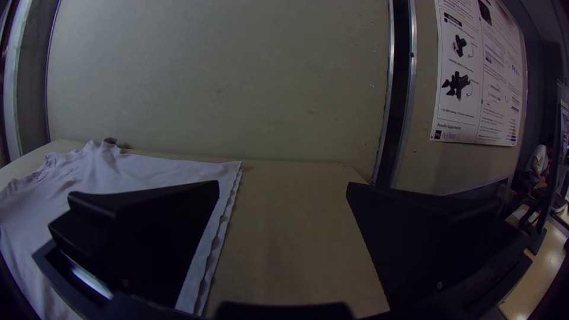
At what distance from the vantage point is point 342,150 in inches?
23.20

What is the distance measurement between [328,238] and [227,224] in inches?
6.06

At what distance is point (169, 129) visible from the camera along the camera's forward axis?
54.2 centimetres

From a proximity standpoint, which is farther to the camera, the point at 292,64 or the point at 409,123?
the point at 409,123

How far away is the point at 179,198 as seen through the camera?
0.227 ft

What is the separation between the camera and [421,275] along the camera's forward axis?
0.140 feet

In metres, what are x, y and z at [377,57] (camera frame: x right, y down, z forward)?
(0.285, -0.234, 0.538)

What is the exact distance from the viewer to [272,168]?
1.685ft

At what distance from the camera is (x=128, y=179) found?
1.133ft

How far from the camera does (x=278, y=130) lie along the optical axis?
1.849 feet

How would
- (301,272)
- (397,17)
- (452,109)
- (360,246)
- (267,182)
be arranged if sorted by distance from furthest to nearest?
(452,109)
(397,17)
(267,182)
(360,246)
(301,272)

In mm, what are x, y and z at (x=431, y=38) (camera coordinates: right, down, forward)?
(519, -340, 512)

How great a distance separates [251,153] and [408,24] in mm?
661

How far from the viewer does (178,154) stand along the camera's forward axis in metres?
0.542

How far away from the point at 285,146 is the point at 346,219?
0.300m

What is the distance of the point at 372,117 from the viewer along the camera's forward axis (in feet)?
1.890

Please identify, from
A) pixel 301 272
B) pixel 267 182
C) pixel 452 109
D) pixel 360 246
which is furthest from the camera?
pixel 452 109

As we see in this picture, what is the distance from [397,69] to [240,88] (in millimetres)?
481

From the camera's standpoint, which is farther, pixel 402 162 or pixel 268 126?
pixel 402 162

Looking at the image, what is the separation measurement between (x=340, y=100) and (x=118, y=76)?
2.348ft

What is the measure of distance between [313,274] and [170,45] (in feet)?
2.077

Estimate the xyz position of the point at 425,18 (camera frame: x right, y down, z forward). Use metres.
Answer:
(0.495, -0.410, 0.494)

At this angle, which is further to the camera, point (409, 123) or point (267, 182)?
point (409, 123)
